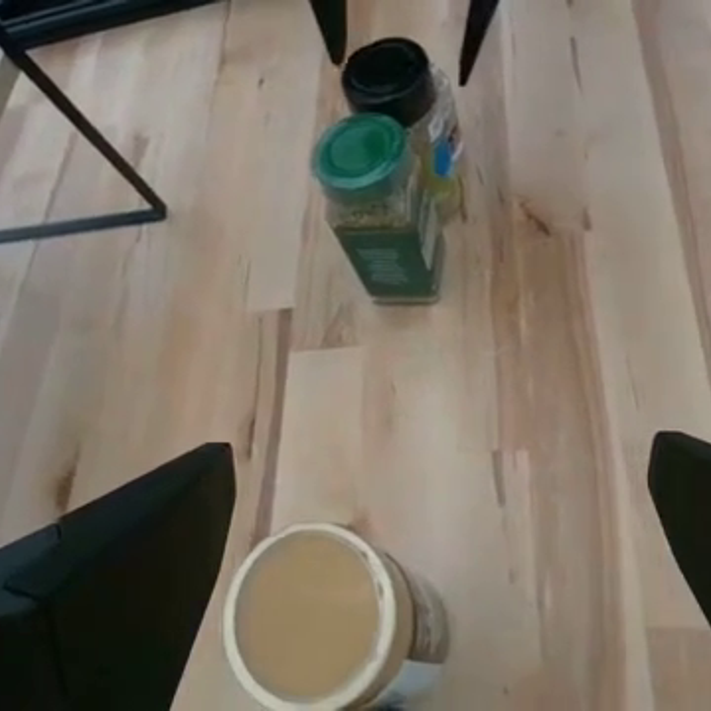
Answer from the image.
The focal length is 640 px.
Check the distance from my fingertips to the tan-lidded jar at (315, 617). A rough figure will do. Don't use digits.
=> Twelve centimetres.
